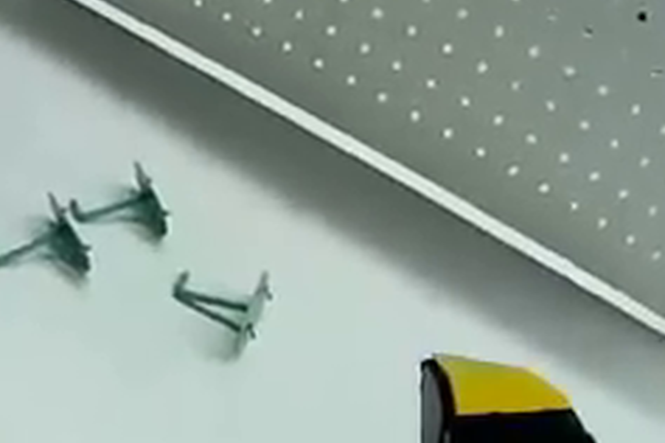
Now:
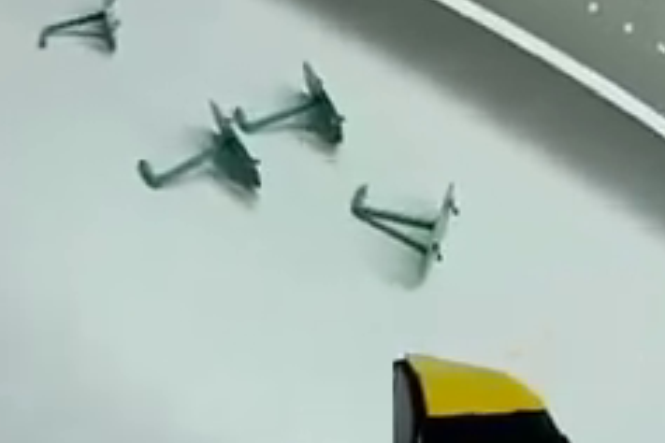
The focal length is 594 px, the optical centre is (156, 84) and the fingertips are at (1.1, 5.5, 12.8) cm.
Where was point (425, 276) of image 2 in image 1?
[239, 352]
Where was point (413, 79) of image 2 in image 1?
[238, 179]
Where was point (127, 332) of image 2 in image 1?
out of view
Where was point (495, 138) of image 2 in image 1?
[310, 232]
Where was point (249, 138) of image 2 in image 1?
[81, 227]
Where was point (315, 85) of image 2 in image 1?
[144, 182]
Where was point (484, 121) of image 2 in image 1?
[301, 217]
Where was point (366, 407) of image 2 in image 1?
out of view
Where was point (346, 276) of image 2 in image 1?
[165, 352]
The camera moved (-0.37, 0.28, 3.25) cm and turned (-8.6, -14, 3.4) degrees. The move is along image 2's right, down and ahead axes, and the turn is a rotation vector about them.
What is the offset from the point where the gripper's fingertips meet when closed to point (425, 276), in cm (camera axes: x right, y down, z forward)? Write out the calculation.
Same point in image 1: (239, 352)
Lens distortion: too large to triangulate
Depth: about 21.2 cm
Right of the camera: about 10.7 cm
Down from the camera: about 7.7 cm
From the fingertips = (right, down, depth) - fingertips = (10.7, 7.7, 21.2) - (1.1, 5.5, 12.8) = (9.6, 2.2, 8.4) cm
If I closed now, would that point be between the fingertips? no
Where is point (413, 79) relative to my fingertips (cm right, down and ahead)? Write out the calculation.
Same point in image 1: (238, 179)
Lens distortion: too large to triangulate
Depth: about 30.3 cm
Right of the camera: about 14.0 cm
Down from the camera: about -0.3 cm
From the fingertips = (right, down, depth) - fingertips = (14.0, -0.3, 30.3) - (1.1, 5.5, 12.8) = (12.9, -5.8, 17.5) cm
If I closed now, would that point be between the fingertips? no
